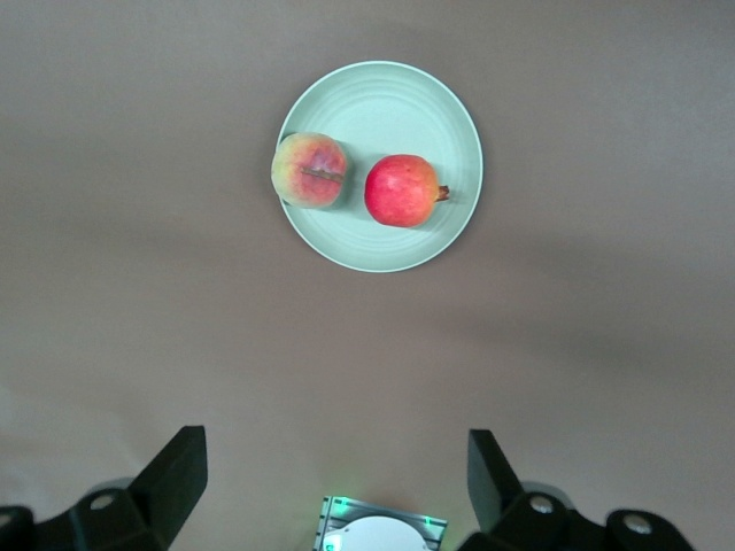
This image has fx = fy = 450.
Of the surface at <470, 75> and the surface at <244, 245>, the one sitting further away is the surface at <244, 245>.
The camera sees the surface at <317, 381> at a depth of 62 centimetres.
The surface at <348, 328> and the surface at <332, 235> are 13 centimetres apart.
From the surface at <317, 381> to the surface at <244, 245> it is 21 centimetres.
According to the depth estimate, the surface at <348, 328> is 59 centimetres from the camera.
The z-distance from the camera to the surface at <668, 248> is 51 centimetres.
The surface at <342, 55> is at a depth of 47 centimetres.
